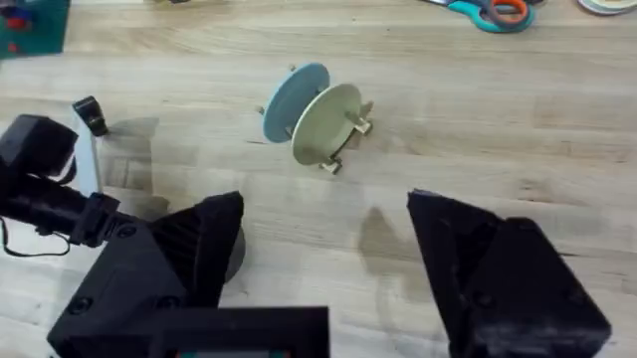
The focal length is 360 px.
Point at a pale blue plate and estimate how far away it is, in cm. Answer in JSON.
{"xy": [294, 94], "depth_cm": 42.1}
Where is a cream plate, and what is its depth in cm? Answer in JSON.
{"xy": [326, 121], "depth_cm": 43.8}
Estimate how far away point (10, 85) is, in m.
0.668
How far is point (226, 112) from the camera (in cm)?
55.3
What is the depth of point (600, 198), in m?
0.418
